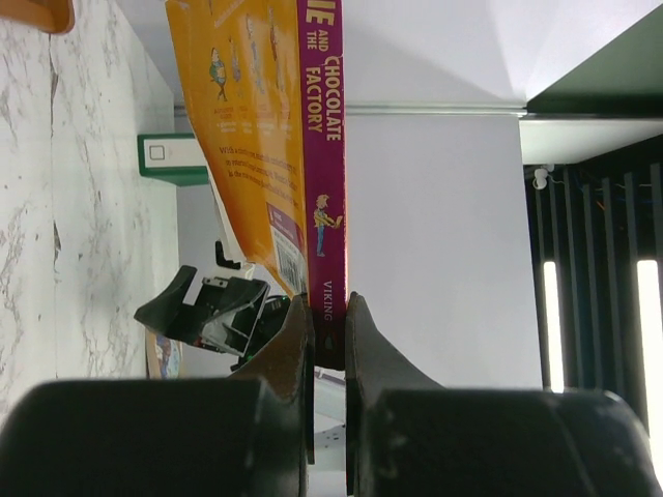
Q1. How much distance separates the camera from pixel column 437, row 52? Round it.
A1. approximately 84cm

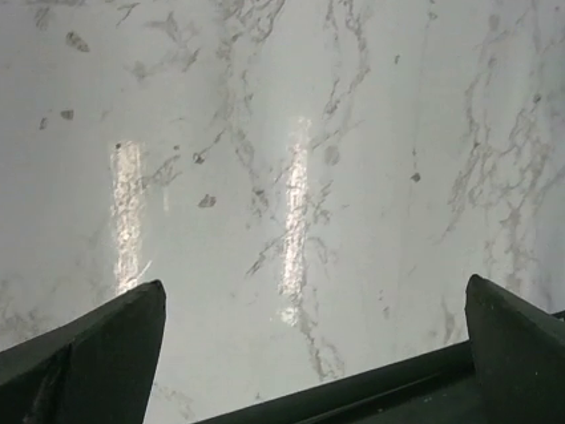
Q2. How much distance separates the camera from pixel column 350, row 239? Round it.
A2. approximately 37cm

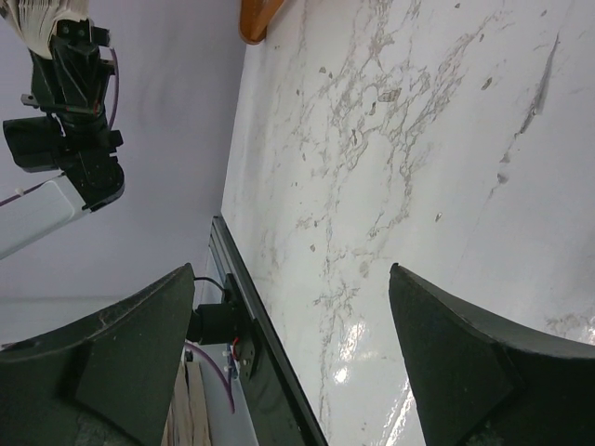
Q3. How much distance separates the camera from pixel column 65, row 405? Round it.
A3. approximately 7cm

